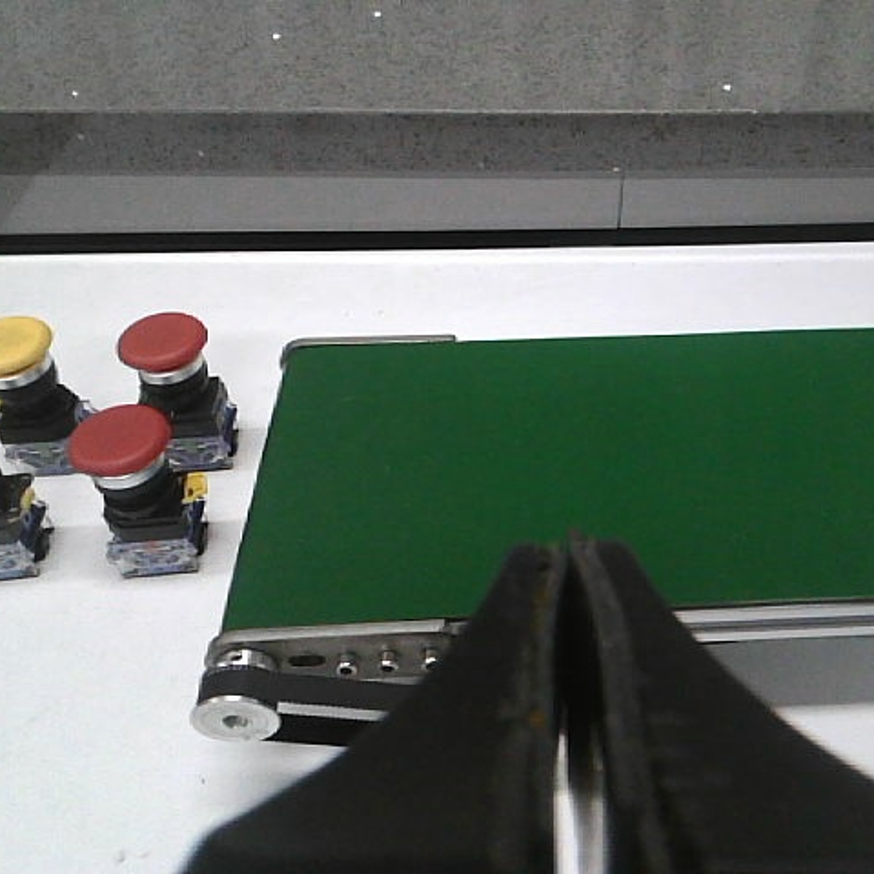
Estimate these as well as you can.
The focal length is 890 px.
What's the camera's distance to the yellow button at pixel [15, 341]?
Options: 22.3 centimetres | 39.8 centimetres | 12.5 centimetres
39.8 centimetres
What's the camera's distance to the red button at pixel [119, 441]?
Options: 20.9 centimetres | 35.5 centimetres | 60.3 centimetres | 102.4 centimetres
35.5 centimetres
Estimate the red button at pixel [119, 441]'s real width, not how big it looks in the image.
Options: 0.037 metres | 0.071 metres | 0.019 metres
0.037 metres
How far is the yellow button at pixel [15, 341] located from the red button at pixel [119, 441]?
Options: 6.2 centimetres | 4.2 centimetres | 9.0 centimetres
9.0 centimetres
